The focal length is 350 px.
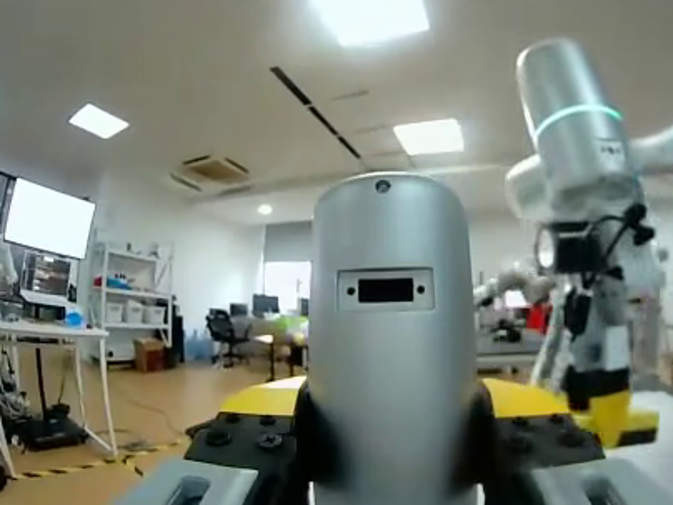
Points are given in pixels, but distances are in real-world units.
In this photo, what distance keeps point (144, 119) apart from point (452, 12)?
2961 millimetres

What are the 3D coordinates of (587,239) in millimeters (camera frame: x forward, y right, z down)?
(228, 196, -8)

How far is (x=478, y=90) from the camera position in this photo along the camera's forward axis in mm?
2473

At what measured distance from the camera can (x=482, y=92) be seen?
8.151 ft

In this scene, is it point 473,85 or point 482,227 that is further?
point 482,227

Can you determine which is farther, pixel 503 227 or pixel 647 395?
pixel 503 227

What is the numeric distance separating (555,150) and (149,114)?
3.591 m

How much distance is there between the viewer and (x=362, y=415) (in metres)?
0.084

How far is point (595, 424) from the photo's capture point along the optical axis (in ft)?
0.609

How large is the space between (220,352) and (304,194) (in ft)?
8.726

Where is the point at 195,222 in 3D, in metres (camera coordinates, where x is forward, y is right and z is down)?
(5.375, -2.286, -0.446)

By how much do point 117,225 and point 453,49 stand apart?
14.887ft

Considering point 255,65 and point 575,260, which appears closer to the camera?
point 575,260

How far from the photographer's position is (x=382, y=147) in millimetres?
3614

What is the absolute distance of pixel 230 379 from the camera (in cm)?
407.4

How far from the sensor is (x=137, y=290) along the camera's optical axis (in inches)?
163.36

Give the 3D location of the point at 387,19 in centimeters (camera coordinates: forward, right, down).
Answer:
(173.7, 24.4, -136.8)

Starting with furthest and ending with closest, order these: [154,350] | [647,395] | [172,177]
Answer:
1. [172,177]
2. [154,350]
3. [647,395]

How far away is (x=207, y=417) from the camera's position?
2.581m

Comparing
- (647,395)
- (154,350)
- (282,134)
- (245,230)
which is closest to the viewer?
(647,395)

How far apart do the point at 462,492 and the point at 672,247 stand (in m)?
5.577

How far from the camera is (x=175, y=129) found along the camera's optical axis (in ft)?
10.628

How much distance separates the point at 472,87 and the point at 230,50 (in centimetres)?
189.6
